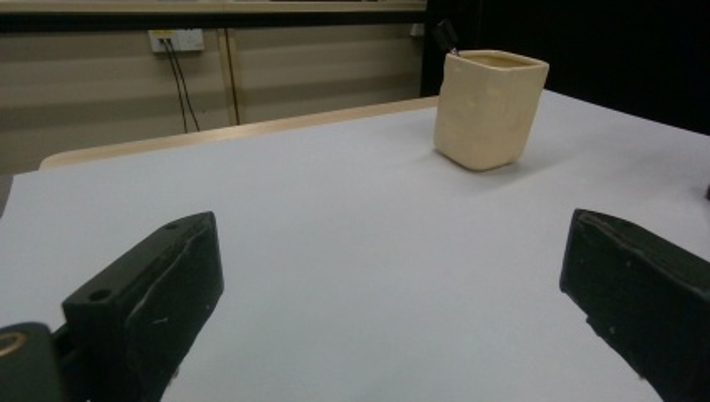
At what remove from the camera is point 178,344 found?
0.072 metres

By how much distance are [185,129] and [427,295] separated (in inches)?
56.37

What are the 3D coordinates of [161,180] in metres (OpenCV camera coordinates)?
(-0.188, -0.021, 0.350)

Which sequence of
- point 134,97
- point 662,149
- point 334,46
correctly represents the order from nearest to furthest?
point 662,149
point 134,97
point 334,46

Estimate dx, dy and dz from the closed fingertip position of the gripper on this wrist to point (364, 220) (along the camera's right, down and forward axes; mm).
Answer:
(-2, 8, 195)

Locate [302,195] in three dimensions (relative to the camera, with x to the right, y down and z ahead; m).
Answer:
(-0.050, -0.006, 0.339)

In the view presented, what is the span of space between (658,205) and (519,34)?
1.039m

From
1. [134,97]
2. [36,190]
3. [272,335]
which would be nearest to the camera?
[272,335]

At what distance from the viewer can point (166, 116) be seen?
136.6 cm

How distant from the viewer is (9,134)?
1148 mm

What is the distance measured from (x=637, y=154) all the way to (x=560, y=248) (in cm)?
26.6

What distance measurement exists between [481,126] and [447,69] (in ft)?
0.228

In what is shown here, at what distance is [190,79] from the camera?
1356 mm

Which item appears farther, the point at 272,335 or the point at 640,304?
the point at 272,335

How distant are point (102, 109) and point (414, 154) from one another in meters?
1.280

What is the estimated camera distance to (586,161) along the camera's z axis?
1.396 feet

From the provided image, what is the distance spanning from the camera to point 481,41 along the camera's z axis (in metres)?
1.359

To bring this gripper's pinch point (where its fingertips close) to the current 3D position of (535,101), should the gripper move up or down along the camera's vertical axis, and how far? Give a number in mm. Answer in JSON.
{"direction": "up", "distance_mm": 109}

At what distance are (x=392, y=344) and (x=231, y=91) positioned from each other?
145.5 centimetres

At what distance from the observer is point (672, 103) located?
32.52 inches

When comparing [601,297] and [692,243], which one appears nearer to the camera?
[601,297]

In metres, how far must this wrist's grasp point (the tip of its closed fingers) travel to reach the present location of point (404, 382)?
0.114

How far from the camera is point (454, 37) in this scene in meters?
0.369

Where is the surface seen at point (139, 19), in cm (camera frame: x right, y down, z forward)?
(-53.1, -44.8, 88.6)

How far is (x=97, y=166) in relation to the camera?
0.367 m

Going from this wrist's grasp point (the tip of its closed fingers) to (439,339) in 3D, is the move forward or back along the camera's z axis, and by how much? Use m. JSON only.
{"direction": "forward", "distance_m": 0.097}

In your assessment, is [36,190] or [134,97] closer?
[36,190]
